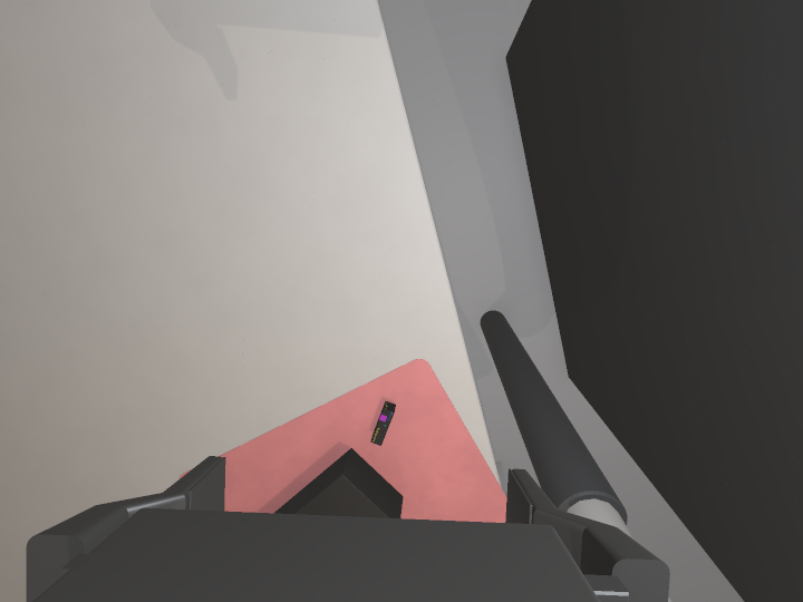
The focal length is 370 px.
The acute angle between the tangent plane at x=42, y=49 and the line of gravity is 90°.
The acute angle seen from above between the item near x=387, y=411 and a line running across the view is 71°.
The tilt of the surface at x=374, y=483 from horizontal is 90°.
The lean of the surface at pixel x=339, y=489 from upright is 90°.
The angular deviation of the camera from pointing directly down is 15°.
